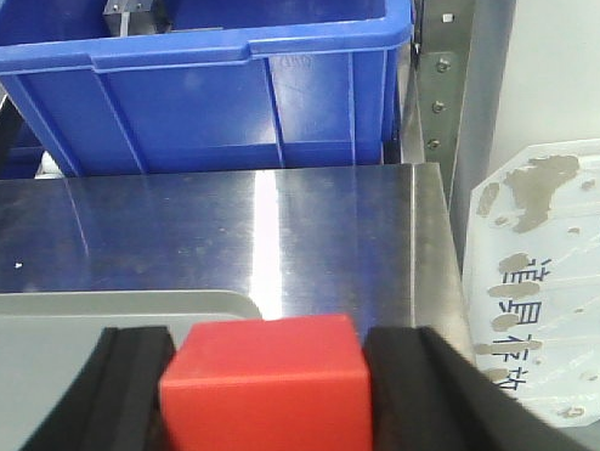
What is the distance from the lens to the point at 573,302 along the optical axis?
98.0cm

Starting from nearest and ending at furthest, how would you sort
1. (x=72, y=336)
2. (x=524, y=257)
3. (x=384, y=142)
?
1. (x=72, y=336)
2. (x=384, y=142)
3. (x=524, y=257)

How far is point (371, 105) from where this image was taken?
0.507m

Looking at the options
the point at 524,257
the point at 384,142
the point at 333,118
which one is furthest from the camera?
the point at 524,257

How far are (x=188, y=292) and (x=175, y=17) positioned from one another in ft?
1.509

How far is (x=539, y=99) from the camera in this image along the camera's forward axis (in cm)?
75.6

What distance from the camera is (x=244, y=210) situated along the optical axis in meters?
0.515

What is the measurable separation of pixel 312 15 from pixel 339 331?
2.186 feet

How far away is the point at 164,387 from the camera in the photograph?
0.310 feet

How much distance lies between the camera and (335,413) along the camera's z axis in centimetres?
10.1

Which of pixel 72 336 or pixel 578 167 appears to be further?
pixel 578 167

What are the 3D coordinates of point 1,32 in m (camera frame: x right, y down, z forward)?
(-0.254, -0.165, 0.504)

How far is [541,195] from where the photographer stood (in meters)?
0.827

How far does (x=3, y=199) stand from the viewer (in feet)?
1.826

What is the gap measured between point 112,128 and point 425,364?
1.579 ft

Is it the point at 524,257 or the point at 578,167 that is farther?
the point at 524,257

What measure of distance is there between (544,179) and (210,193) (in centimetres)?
48.5

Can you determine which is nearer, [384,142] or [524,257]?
[384,142]

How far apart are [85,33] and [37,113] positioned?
7.58 inches

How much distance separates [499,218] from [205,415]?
81.0cm

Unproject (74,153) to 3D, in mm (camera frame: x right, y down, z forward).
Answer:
(-213, -68, 564)

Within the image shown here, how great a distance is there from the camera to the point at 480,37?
765 mm

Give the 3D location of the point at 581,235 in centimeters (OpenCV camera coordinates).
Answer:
(39.4, 1.3, 88.0)
